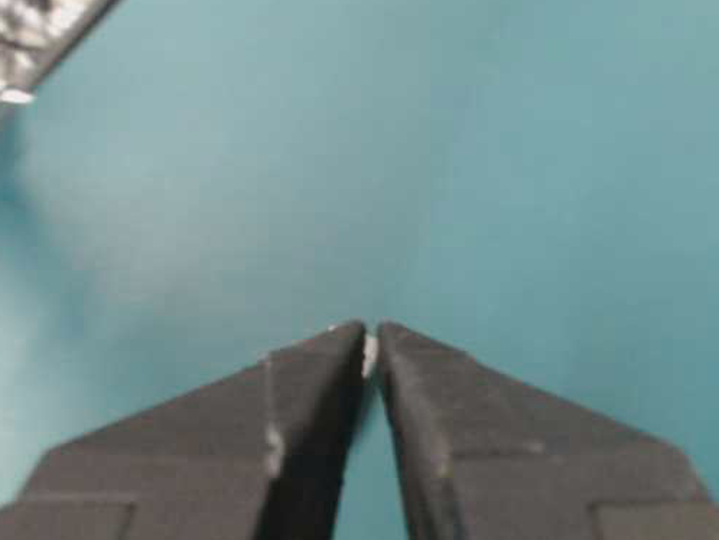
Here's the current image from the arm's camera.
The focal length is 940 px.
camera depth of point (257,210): 29.1 centimeters.
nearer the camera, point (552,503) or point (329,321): Point (552,503).
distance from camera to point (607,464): 8.4 centimeters.
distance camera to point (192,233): 28.4 centimeters.
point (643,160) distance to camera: 30.4 centimeters.
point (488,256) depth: 27.8 centimeters.
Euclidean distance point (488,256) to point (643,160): 6.7 centimeters.
